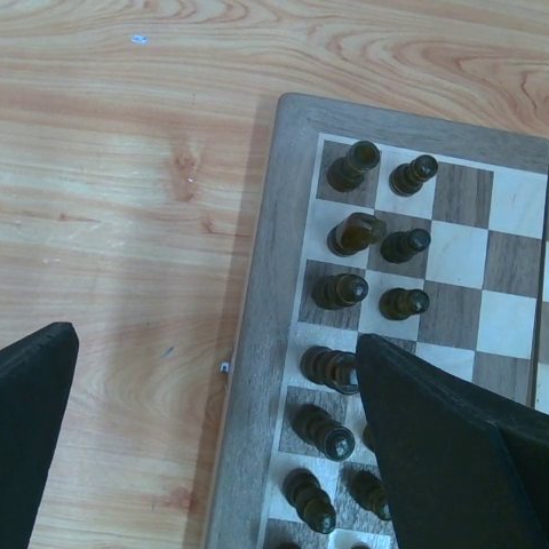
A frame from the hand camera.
Is the board seen at (500,332) left or right of the gripper, and by how much?
Options: right 140 mm | left 140 mm
right 140 mm
Can you see if the pawn seen at (410,176) is left of the fingertips?
Options: Yes | No
No
How much distance separates the camera from the board seen at (500,332)?
Options: 240 mm | 375 mm
240 mm
